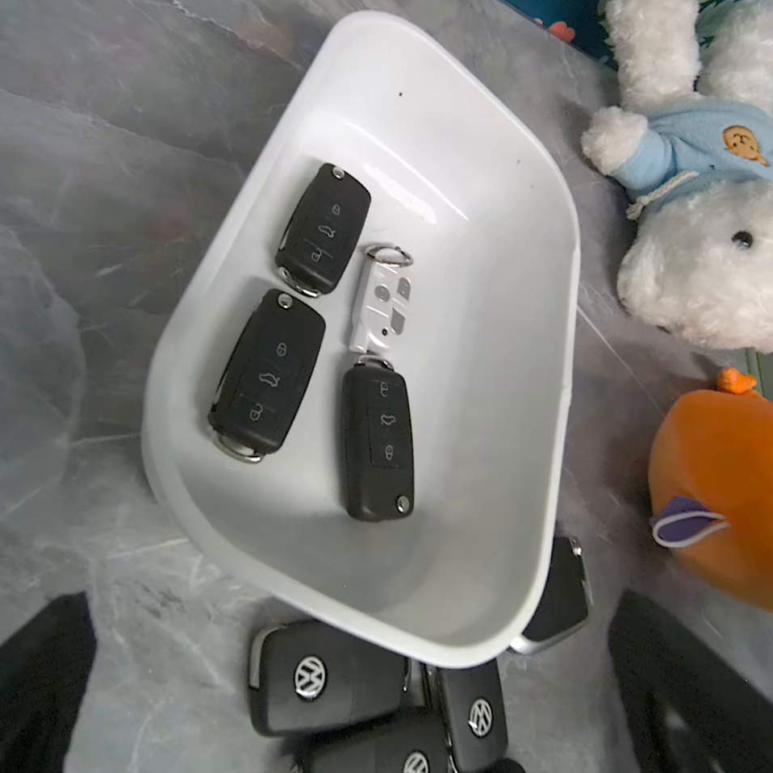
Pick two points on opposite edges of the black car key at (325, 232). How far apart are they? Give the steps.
True size ≈ 3.4 cm
Edges: (292, 217), (355, 247)
Size in the image = √((355 − 292)² + (247 − 217)²) = 70 px
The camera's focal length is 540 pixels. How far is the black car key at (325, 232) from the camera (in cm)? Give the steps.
Distance from the camera = focal length × true size ÷ size in the image = 540 × 3.4 ÷ 70 = 26.2 cm
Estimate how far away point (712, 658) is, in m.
0.075
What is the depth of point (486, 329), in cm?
31.0
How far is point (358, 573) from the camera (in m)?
0.234
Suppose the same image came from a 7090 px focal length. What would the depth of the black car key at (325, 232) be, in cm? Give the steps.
Distance from the camera = focal length × true size ÷ size in the image = 7090 × 3.4 ÷ 70 = 344.4 cm
